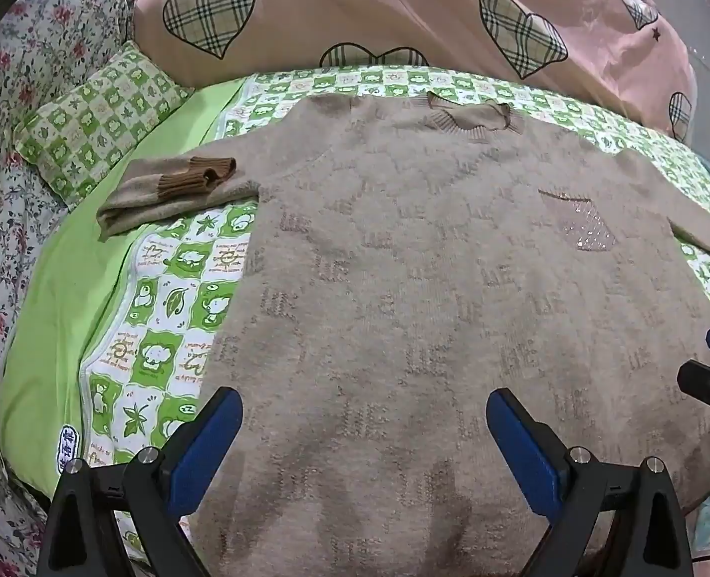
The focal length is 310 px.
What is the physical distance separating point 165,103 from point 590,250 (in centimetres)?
71.3

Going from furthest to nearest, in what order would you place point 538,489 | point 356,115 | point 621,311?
1. point 356,115
2. point 621,311
3. point 538,489

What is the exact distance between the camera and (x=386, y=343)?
0.174m

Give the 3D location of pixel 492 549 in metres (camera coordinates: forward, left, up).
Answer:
(0.101, -0.069, -0.130)

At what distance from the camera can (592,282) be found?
203 mm

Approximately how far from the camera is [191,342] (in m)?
0.194

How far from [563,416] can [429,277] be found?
12.9cm

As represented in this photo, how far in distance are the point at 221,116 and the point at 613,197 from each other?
0.567 m

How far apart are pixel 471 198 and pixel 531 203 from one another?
68 mm

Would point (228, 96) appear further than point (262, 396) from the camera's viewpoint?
Yes

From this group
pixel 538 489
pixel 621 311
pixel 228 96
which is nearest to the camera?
pixel 538 489

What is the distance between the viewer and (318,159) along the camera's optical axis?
1.018 feet

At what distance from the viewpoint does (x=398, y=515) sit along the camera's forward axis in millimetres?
118

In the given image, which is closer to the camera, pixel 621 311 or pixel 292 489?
pixel 292 489

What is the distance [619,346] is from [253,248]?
0.295m

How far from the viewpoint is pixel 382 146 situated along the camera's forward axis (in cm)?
32.3

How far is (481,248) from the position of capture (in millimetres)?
228

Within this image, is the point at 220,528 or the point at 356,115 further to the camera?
the point at 356,115

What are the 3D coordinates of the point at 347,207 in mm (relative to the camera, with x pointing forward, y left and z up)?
(261, 7, 71)

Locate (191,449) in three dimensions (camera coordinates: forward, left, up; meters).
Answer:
(0.070, 0.047, -0.045)

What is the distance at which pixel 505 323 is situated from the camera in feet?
0.591

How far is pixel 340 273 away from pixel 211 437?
0.490ft

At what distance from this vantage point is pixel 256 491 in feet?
0.416
